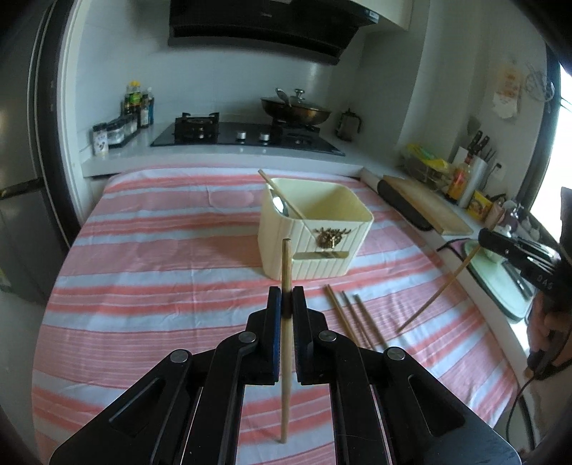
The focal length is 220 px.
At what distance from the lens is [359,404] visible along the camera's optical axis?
0.04 m

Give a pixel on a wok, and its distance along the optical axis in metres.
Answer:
[295, 111], 0.768 metres

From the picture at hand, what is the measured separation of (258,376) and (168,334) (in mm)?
250

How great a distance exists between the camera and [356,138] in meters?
1.14

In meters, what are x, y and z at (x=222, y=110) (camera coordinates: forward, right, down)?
(1.017, -0.331, -0.680)

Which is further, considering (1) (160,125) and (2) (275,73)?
(2) (275,73)

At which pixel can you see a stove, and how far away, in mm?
(247, 138), 786 mm

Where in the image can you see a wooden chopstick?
(285,340)

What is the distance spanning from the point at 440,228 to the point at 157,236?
2.194 ft

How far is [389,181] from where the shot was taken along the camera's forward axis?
2.225 ft

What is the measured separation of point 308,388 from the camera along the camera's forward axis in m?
0.23

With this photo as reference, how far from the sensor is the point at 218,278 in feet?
1.11

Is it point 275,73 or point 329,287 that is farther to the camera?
point 275,73

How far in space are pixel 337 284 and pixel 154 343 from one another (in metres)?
0.31

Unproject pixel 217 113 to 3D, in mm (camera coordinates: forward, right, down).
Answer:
(872, -304, -567)

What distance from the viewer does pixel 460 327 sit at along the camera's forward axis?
12.67 inches

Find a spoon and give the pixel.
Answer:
(281, 206)

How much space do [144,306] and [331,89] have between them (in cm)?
135.3

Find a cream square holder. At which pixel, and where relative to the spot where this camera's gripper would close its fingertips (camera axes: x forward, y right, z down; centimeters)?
(315, 236), offset (17.9, 4.4, -3.5)

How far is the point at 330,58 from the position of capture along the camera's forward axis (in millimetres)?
873

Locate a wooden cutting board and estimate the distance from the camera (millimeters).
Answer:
[429, 204], 590 millimeters

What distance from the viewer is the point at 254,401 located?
20.4 centimetres

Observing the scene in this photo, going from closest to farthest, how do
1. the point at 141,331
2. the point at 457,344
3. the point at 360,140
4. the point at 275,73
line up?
the point at 141,331 < the point at 457,344 < the point at 275,73 < the point at 360,140
